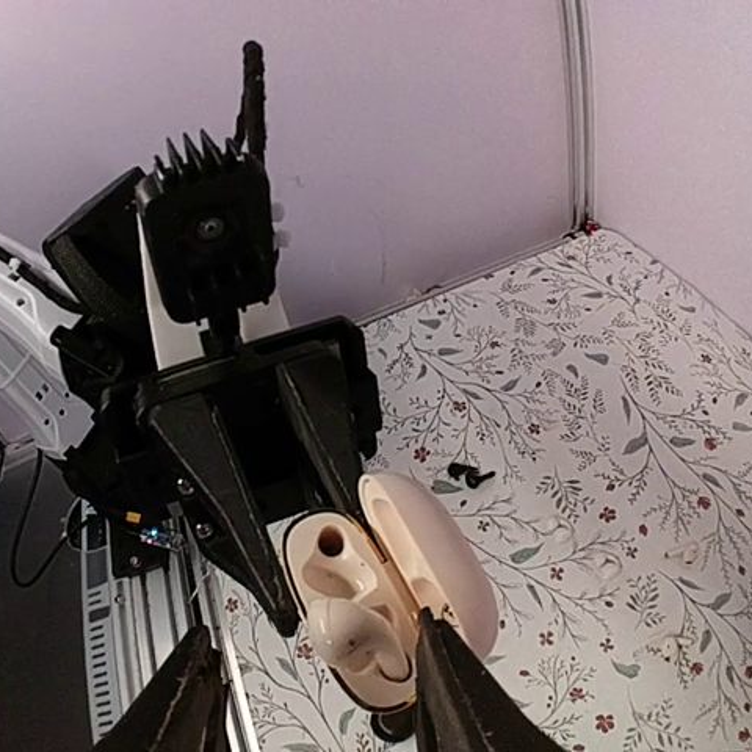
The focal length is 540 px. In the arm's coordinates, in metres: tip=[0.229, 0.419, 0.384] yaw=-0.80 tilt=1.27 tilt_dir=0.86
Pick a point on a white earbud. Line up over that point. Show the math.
White earbud: at (351, 635)
Going straight down, the gripper lands at: (328, 658)
Gap right in the picture ≈ 0.006 m
Gap up in the picture ≈ 0.004 m
Picture right, in the arm's axes = (cos(yaw), sin(yaw)) = (cos(-0.80), sin(-0.80)) = (0.697, -0.717)
Picture up, in the arm's axes = (-sin(yaw), cos(yaw)) = (0.717, 0.697)
Move = gap right * picture right + gap up * picture up = 0.006 * (0.697, -0.717) + 0.004 * (0.717, 0.697) = (0.007, -0.002) m
Target = tip + move = (0.229, 0.419) + (0.007, -0.002) = (0.236, 0.417) m
Length of the move = sqrt(0.007^2 + (-0.002)^2) = 0.007 m
Lined up before moving (within 0.02 m)? 0.007 < 0.02, so yes
